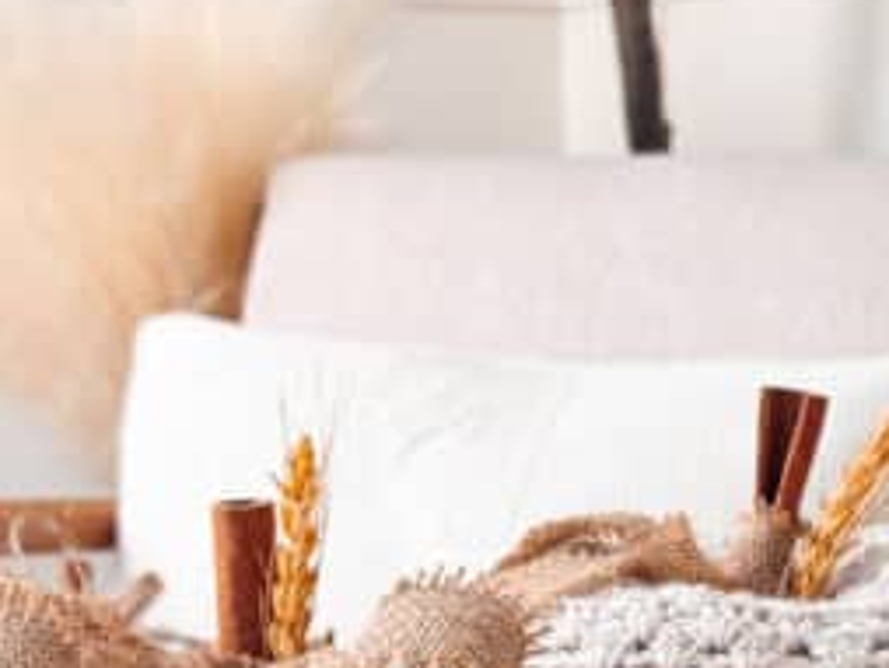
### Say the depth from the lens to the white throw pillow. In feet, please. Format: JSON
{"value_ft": 5.3}

